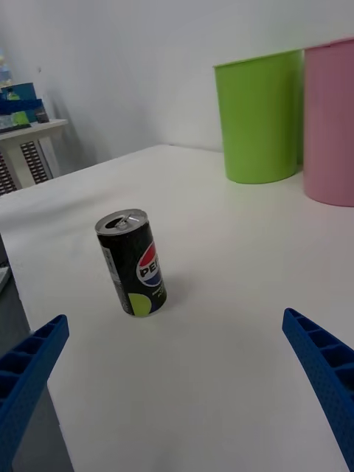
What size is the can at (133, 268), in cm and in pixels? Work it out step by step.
Physical size ~ 11.4 cm
Opposite edges: (118, 211), (146, 316)
Size in pixels = sqrt((146 - 118)**2 + (316 - 211)**2) = 109 px
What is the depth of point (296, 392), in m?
0.211
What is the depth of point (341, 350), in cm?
11.1
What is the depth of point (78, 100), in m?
1.601
